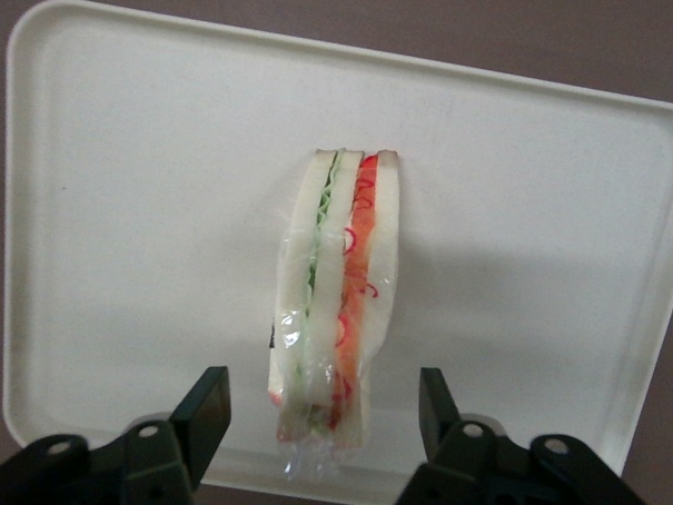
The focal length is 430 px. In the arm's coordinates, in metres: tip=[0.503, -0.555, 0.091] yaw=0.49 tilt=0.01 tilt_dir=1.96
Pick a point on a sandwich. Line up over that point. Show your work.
Sandwich: at (335, 305)
Spot straight below the gripper: (328, 374)
Gap right in the image ≈ 0.004 m
Gap up in the image ≈ 0.026 m
Image right, in the arm's axes = (cos(yaw), sin(yaw)) = (cos(0.49), sin(0.49)) = (0.882, 0.471)
Image up, in the arm's axes = (-sin(yaw), cos(yaw)) = (-0.471, 0.882)
Move = gap right × image right + gap up × image up = 0.004 × (0.882, 0.471) + 0.026 × (-0.471, 0.882) = (-0.009, 0.025) m
Target = tip + move = (0.503, -0.555) + (-0.009, 0.025) = (0.494, -0.530) m
Distance to move = √((-0.009)² + 0.025²) = 0.027 m
Lined up before moving (within 0.02 m)? 0.027 ≥ 0.02, so no
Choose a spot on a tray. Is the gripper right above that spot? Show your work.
Tray: at (134, 192)
Spot straight below the gripper: (328, 374)
Gap right in the image ≈ -0.112 m
Gap up in the image ≈ 0.069 m
Image right, in the arm's axes = (cos(yaw), sin(yaw)) = (cos(0.49), sin(0.49)) = (0.882, 0.471)
Image up, in the arm's axes = (-sin(yaw), cos(yaw)) = (-0.471, 0.882)
Move = gap right × image right + gap up × image up = -0.112 × (0.882, 0.471) + 0.069 × (-0.471, 0.882) = (-0.131, 0.008) m
Target = tip + move = (0.503, -0.555) + (-0.131, 0.008) = (0.372, -0.547) m
Distance to move = √((-0.131)² + 0.008²) = 0.131 m
Lined up (within 0.02 m)? 0.131 ≥ 0.02, so no
